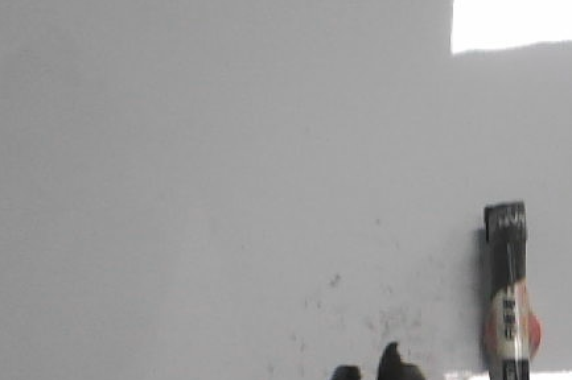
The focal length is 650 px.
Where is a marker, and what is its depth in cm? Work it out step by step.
Pixel: (509, 339)
Edge pixels: (486, 344), (537, 343)
Span in pixels = sqrt((537 - 486)^2 + (344 - 343)^2) = 51 px
Real span ≈ 2.6 cm
Depth = focal length * real span / span in pixels = 650 * 2.6 / 51 = 33.1 cm
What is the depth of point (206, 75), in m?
0.39
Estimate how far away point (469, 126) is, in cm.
38.2
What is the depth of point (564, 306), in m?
0.36
